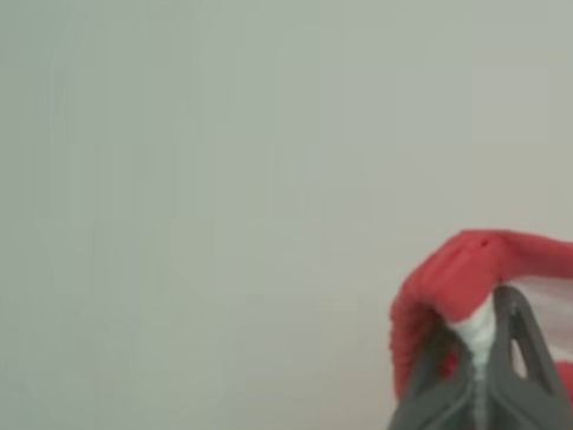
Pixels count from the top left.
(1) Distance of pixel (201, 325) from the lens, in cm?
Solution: 24.3 centimetres
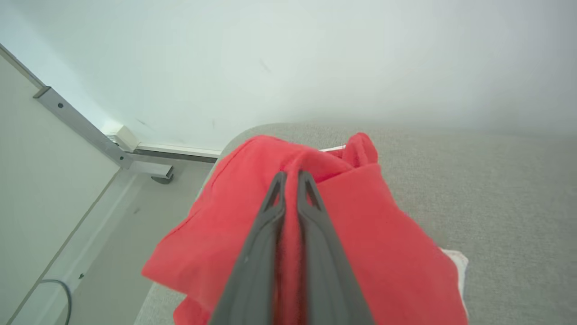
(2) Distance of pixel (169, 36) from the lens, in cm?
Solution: 41.1 centimetres
